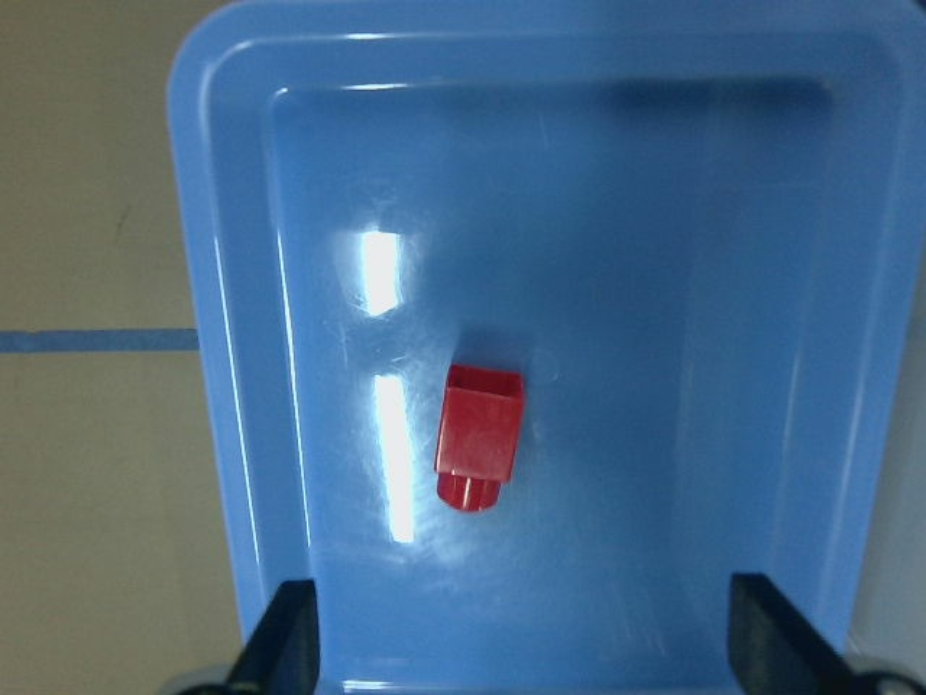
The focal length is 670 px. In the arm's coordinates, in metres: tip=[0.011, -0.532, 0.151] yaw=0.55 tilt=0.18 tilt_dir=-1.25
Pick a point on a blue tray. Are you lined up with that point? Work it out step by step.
Blue tray: pixel (651, 209)
Where the gripper would land: (509, 423)
Offset right in the image ≈ 0.055 m
Offset up in the image ≈ 0.080 m
Image right, in the arm's axes = (cos(yaw), sin(yaw)) = (cos(0.55), sin(0.55)) = (0.853, 0.523)
Image up, in the arm's axes = (-sin(yaw), cos(yaw)) = (-0.523, 0.853)
Move = offset right * image right + offset up * image up = 0.055 * (0.853, 0.523) + 0.080 * (-0.523, 0.853) = (0.005, 0.097) m
Goal = tip + move = (0.011, -0.532) + (0.005, 0.097) = (0.016, -0.435) m
Length of the move = sqrt(0.005^2 + 0.097^2) = 0.097 m
Lined up (within 0.02 m)? 0.097 >= 0.02, so no
